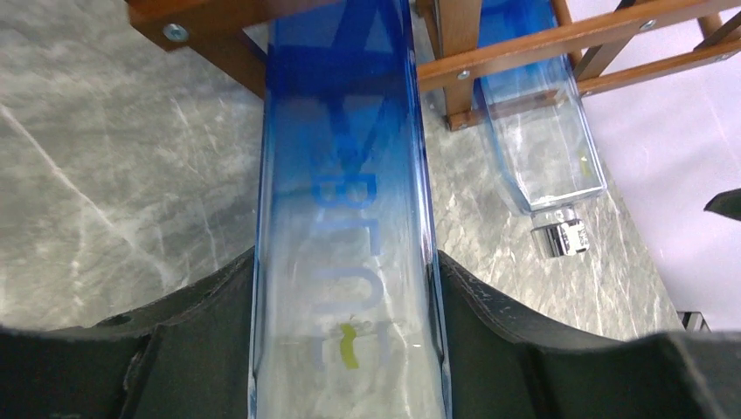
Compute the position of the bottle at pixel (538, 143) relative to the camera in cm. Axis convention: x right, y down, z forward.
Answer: (11.4, -4.6, 25.4)
